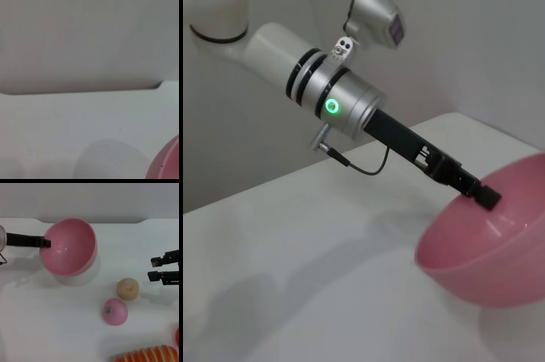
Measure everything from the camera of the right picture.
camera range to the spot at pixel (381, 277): 53.8 cm.
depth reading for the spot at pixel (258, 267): 62.6 cm.
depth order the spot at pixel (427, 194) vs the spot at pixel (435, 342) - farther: The spot at pixel (427, 194).
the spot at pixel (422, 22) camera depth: 86.5 cm.
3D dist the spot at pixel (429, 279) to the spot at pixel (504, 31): 39.1 cm.
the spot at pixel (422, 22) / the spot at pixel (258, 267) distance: 54.3 cm.
